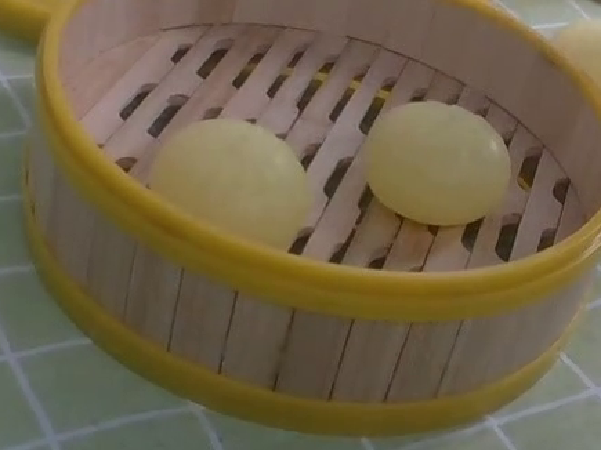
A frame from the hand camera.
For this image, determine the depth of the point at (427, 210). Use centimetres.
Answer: From the lens, the point at (427, 210) is about 46 cm away.
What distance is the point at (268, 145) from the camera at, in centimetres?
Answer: Relative to the camera, the point at (268, 145) sits at a depth of 43 cm.
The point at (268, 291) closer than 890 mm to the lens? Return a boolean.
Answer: True
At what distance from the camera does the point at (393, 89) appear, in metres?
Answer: From the lens, the point at (393, 89) is about 0.55 m away.
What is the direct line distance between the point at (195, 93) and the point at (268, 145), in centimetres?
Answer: The segment joining the point at (195, 93) and the point at (268, 145) has a length of 9 cm.
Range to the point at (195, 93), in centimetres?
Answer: The range from the camera to the point at (195, 93) is 51 cm.
